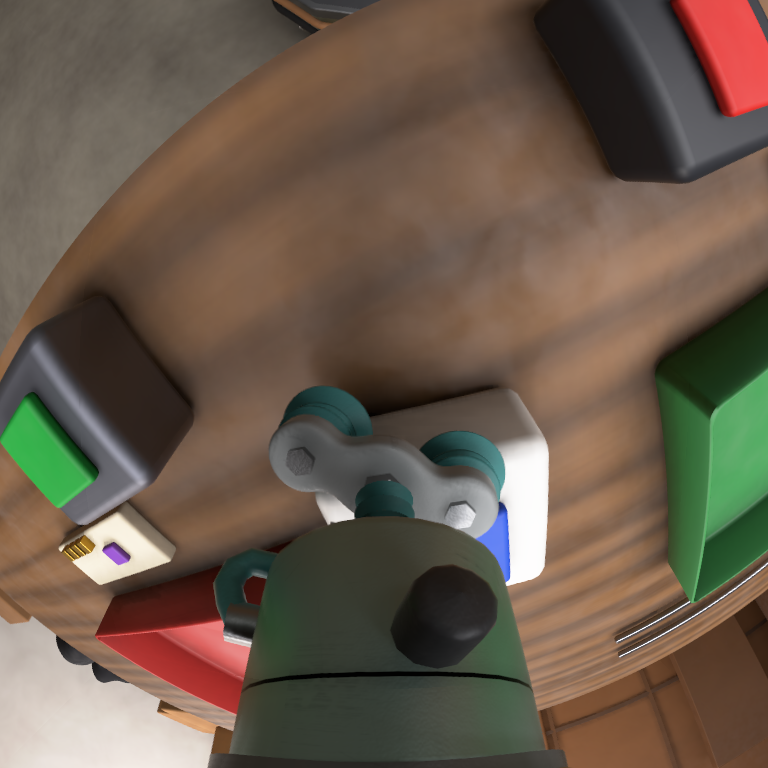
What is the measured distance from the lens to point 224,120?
0.384ft

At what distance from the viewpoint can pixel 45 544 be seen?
24.1 cm

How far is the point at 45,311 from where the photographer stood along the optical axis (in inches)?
5.81

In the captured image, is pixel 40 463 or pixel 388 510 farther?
pixel 40 463

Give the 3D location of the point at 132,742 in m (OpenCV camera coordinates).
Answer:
(-1.800, 2.566, 1.486)

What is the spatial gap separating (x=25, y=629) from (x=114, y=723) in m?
0.909

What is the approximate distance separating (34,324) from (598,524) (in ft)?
1.191

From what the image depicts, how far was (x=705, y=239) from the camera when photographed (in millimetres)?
135

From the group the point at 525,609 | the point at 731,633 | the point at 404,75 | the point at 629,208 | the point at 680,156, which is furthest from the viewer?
the point at 731,633

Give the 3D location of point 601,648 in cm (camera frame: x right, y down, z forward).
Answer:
(25.4, 30.9, 32.9)

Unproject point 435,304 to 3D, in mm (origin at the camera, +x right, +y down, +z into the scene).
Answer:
(21, -32, 153)

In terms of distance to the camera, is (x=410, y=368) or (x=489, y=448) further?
(x=410, y=368)

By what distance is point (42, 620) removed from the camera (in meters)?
0.344

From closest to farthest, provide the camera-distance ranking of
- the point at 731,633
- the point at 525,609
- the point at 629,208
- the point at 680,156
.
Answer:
the point at 680,156
the point at 629,208
the point at 525,609
the point at 731,633

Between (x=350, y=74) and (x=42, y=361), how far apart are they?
155 millimetres

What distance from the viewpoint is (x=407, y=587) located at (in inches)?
2.05

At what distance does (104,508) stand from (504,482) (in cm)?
16.9

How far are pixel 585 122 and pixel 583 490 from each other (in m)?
0.192

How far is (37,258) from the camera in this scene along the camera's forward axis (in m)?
0.830

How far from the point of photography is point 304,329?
157 mm

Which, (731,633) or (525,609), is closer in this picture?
(525,609)

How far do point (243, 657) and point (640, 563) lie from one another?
0.376 metres

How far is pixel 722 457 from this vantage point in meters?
0.195
